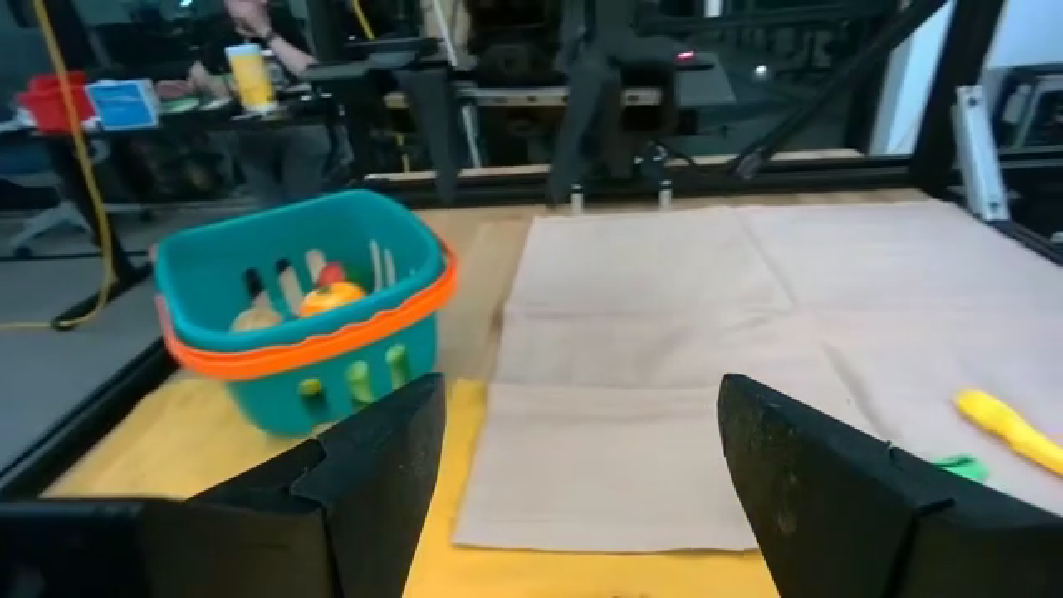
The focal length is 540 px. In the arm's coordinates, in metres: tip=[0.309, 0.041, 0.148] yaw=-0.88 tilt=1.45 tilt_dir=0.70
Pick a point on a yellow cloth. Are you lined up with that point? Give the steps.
Yellow cloth: at (455, 572)
Where the gripper would land, going straight down: below the picture
Error right in the picture ≈ -0.060 m
Error up in the picture ≈ 0.075 m
Picture right, in the arm's axes = (cos(yaw), sin(yaw)) = (cos(-0.88), sin(-0.88)) = (0.637, -0.771)
Picture up, in the arm's axes = (-sin(yaw), cos(yaw)) = (0.771, 0.637)
Move = error right × picture right + error up × picture up = -0.060 × (0.637, -0.771) + 0.075 × (0.771, 0.637) = (0.020, 0.094) m
Target = tip + move = (0.309, 0.041) + (0.020, 0.094) = (0.329, 0.135) m
Distance to move = √(0.020² + 0.094²) = 0.096 m
Lined up (within 0.02 m)? 0.096 ≥ 0.02, so no
